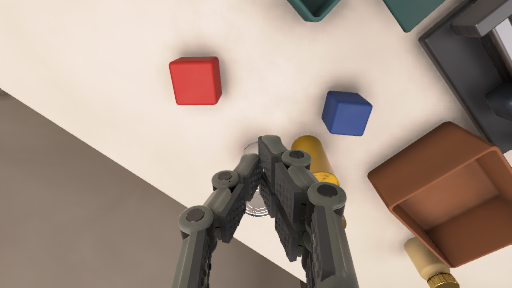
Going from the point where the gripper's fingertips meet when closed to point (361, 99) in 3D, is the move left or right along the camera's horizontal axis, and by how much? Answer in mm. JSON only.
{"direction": "right", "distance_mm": 147}

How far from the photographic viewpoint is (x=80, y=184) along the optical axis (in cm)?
110.2

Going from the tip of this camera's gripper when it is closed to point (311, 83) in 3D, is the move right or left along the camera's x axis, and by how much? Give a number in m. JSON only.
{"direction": "right", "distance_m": 0.083}

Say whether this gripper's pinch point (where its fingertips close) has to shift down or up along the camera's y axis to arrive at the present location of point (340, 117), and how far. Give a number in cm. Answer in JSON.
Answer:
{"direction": "up", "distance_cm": 5.4}

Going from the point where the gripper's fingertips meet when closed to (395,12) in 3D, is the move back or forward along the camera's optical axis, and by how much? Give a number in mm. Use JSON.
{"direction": "forward", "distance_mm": 102}

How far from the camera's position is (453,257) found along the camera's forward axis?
428mm

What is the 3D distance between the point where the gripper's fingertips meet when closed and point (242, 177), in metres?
0.022

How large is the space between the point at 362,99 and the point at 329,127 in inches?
2.36

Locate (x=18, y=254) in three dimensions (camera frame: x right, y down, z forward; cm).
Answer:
(-83.7, 38.9, 80.1)

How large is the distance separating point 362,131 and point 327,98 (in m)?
0.072

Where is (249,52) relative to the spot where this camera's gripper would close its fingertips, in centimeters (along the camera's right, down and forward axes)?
(-1.3, -15.2, 18.9)

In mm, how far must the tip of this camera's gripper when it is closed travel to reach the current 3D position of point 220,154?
284

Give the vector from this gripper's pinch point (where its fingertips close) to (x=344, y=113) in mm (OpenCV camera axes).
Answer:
(118, -59, 167)

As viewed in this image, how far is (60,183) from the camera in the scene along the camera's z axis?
1.043 m

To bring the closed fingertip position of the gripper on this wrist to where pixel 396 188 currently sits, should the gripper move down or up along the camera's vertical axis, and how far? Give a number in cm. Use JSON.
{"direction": "down", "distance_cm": 5.4}

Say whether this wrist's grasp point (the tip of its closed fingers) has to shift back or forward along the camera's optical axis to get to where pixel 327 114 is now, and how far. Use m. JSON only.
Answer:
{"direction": "forward", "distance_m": 0.199}

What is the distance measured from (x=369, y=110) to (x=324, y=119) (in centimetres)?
6.7

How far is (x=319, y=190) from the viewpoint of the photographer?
0.090 m

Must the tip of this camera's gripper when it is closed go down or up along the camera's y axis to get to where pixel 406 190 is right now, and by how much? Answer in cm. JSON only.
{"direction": "down", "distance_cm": 5.4}

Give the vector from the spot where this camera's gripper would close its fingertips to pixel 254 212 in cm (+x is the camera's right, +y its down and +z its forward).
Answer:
(-0.5, 8.2, 18.5)
